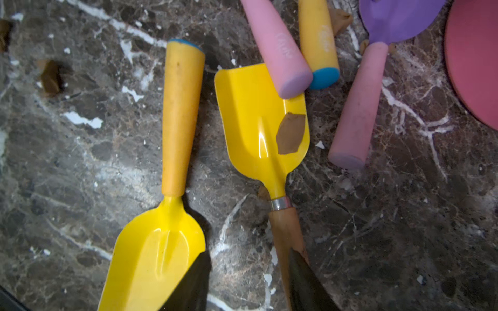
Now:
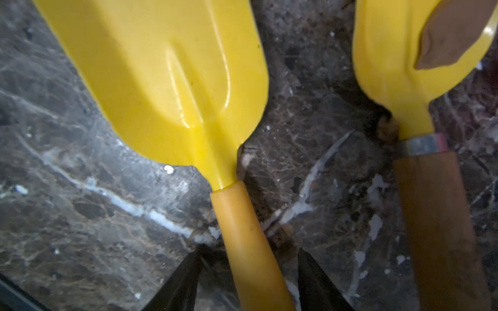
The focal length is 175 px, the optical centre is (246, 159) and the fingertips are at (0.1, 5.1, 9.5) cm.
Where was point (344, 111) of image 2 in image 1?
[240, 183]
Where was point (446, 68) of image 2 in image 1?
[294, 153]
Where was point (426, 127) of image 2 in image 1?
[280, 193]
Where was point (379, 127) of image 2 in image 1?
[259, 193]
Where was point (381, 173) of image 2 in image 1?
[269, 219]
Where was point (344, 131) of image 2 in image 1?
[242, 195]
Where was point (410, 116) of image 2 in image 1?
[271, 186]
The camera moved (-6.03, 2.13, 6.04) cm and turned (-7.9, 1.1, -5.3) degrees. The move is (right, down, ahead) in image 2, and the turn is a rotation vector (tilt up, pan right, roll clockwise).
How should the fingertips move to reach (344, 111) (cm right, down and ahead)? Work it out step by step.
Same point in image 1: (240, 183)
Lens distortion: small
With the camera's turn undone = (240, 183) rotated by (7.9, -1.1, 5.3) degrees = (236, 158)
Disparity in x = 236 - 344 = -108 px
Pixels from centre = 236 - 246 = -10 px
Depth = (focal length * move right - pixels from centre * move ahead) / disparity = (175 * (-6.03) - (-10) * 6.04) / (-108) = (-1055.25 - (-60.4)) / (-108) = -994.85 / (-108) = 9.2 cm
Right of the camera = (x - centre x) * depth / focal length = (344 - 246) * 9.2 / 175 = 5.2 cm
Down from the camera = (y - centre y) * depth / focal length = (111 - 159) * 9.2 / 175 = -2.5 cm
From the fingertips = (right, down, depth) - fingertips = (5.2, -2.5, 9.2) - (0.1, 5.1, 9.5) = (5.1, -7.6, -0.3) cm
Between the fingers? no
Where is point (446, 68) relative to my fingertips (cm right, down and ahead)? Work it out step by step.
Same point in image 1: (294, 153)
Lens distortion: small
With the camera's turn undone = (294, 153) rotated by (7.9, -1.1, 5.3) degrees = (292, 133)
Disparity in x = 292 - 446 = -154 px
Pixels from centre = 292 - 246 = 46 px
Depth = (focal length * move right - pixels from centre * move ahead) / disparity = (175 * (-6.03) - 46 * 6.04) / (-154) = (-1055.25 - 277.84) / (-154) = -1333.09 / (-154) = 8.7 cm
Right of the camera: about 10.0 cm
Down from the camera: about -4.3 cm
From the fingertips = (right, down, depth) - fingertips = (10.0, -4.3, 8.7) - (0.1, 5.1, 9.5) = (9.9, -9.4, -0.8) cm
Between the fingers? no
